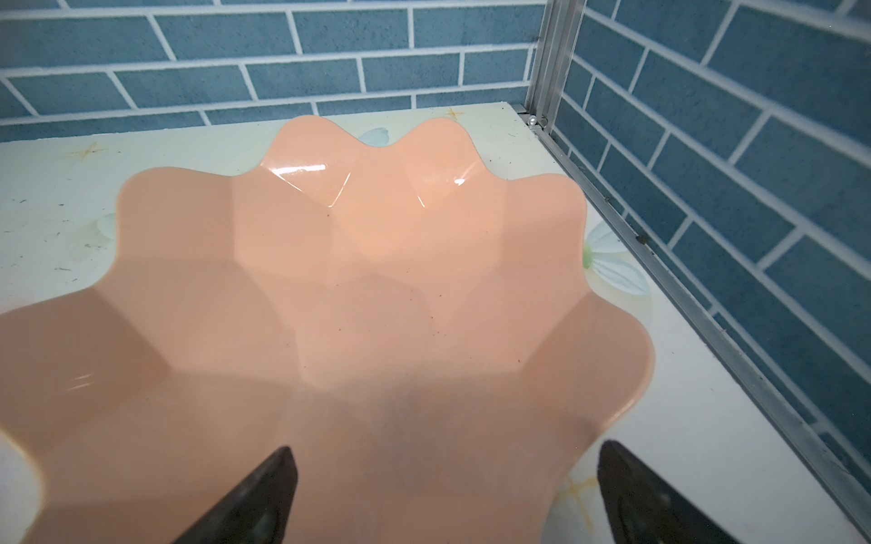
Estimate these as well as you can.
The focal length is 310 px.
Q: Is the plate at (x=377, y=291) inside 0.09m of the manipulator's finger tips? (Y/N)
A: N
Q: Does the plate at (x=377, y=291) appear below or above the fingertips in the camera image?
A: above
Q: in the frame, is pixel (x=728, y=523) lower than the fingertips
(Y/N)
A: Y
